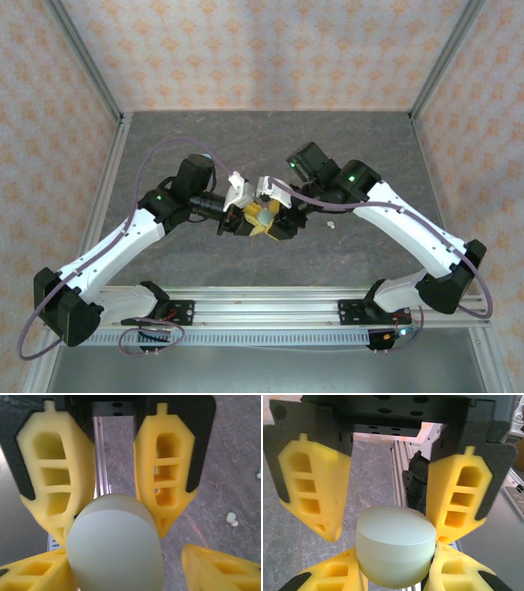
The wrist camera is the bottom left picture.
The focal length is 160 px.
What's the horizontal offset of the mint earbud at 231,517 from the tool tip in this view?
Right: 19.5 cm
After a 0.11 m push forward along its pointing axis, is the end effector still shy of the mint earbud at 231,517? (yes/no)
Yes
